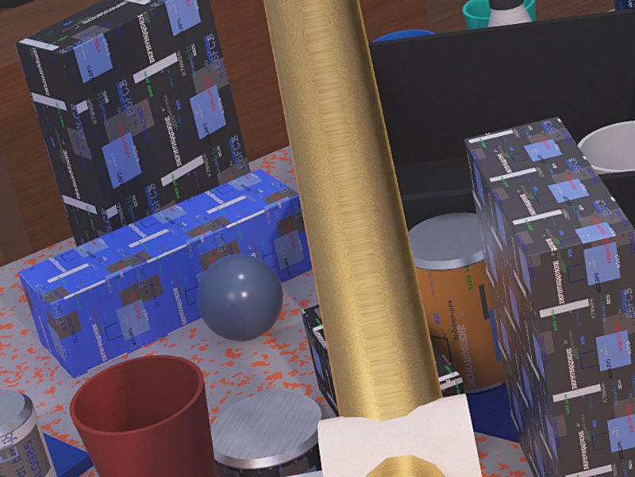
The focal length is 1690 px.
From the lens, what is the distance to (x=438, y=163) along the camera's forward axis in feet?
4.933

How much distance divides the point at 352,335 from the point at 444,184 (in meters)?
0.809

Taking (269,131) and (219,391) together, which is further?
(269,131)

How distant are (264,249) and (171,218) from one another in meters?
0.079

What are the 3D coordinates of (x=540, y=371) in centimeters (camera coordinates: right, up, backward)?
(12.5, -7.5, -94.9)

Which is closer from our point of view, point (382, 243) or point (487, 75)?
point (382, 243)

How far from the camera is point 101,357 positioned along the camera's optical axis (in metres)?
1.315

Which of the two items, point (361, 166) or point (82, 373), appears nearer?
point (361, 166)

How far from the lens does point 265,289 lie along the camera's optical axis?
1.276 meters

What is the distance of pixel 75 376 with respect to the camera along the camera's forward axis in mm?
1309

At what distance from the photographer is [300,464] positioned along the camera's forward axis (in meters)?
1.113

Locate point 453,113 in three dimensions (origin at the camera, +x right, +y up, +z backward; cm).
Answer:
(11.9, 11.0, -148.4)

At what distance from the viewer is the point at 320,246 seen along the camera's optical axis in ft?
2.264

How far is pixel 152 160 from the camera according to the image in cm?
141.0

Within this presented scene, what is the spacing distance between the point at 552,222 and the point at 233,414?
32.7 centimetres

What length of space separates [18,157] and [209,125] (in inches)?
46.62

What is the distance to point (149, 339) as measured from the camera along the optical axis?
1.331 meters
